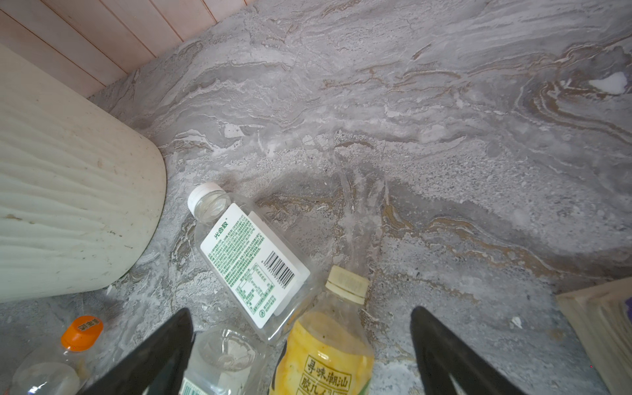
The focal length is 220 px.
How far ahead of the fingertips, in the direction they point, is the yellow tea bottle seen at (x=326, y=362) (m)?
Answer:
approximately 0.015 m
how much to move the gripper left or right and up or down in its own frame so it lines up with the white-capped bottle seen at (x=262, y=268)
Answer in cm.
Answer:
left: 3.0 cm, then down: 4.8 cm
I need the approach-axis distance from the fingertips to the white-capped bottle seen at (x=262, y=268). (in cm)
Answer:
approximately 7.8 cm
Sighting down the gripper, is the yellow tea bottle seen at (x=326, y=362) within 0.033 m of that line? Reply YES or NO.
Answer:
NO
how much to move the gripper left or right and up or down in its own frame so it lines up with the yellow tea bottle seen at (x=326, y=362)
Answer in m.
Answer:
right: 0.017 m, then down: 0.060 m
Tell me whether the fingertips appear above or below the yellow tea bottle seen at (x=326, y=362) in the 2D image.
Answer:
above
